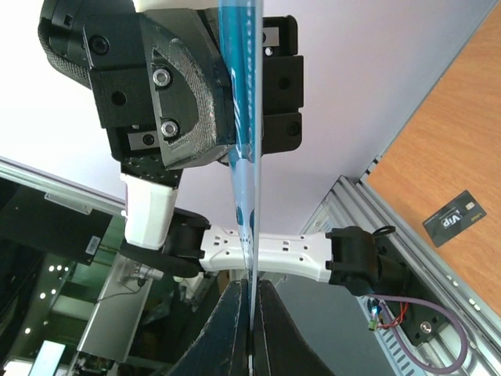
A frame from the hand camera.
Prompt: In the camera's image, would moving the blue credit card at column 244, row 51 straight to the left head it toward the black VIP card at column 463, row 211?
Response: no

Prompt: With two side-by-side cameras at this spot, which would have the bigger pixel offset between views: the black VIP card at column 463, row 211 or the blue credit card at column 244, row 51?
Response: the blue credit card

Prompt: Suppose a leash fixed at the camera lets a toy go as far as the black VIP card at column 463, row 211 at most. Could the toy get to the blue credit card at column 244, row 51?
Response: yes

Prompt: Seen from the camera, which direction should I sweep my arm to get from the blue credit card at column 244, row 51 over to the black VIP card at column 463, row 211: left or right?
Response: right

